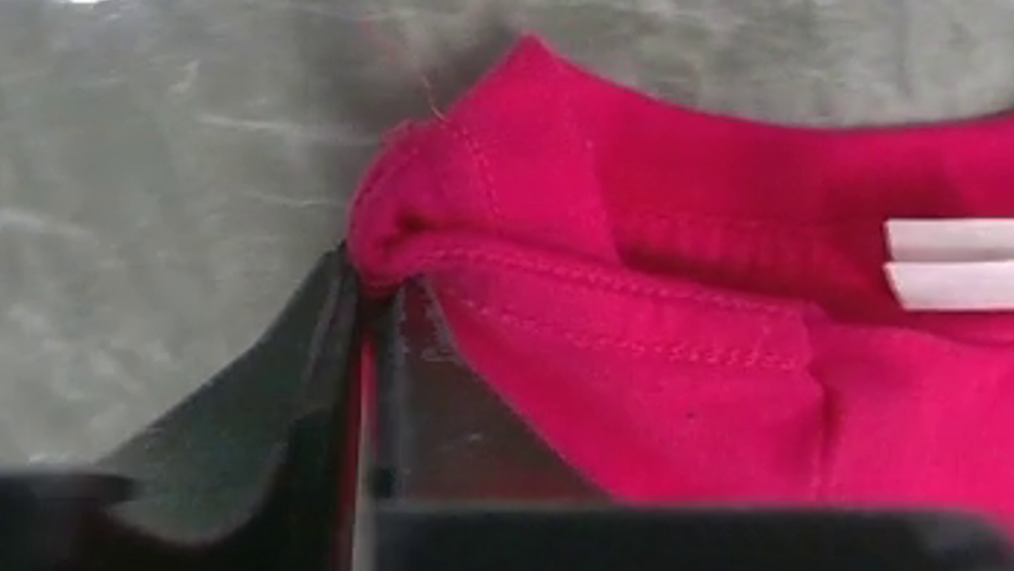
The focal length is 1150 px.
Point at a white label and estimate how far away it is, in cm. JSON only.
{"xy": [965, 263], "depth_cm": 18.0}
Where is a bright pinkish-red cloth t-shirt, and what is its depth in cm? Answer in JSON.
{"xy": [654, 272], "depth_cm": 17.5}
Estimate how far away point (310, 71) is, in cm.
17.3
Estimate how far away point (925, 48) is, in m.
0.179
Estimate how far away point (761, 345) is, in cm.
17.5
